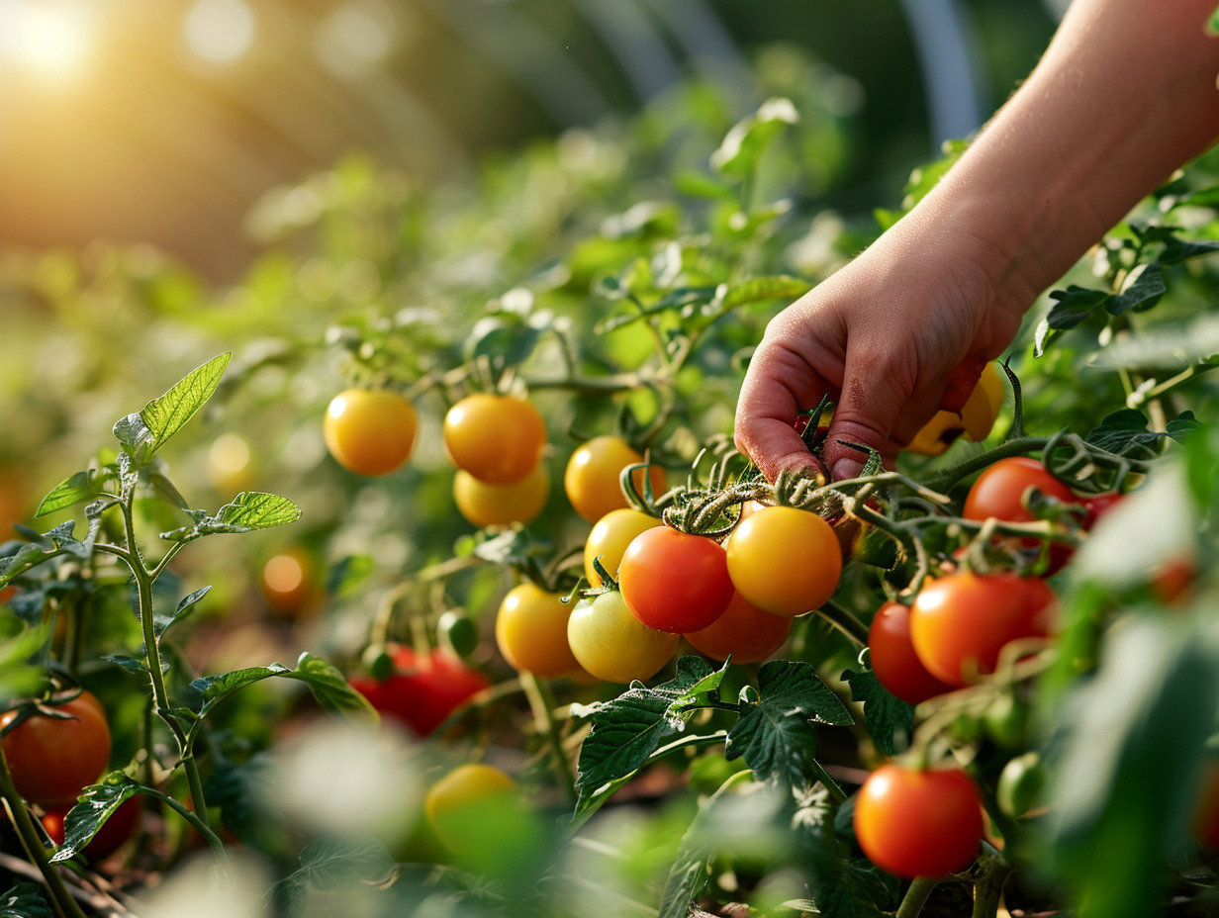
- estimated width of the yellow tomato near (605,476): 35 mm.
- the tomato leaf near (304,671) longest visible dimension: 57 mm.
- camera-to-tomato leaf near (304,671) distance: 391 mm.
- the yellow tomato near (605,476) distance to camera: 437 mm.
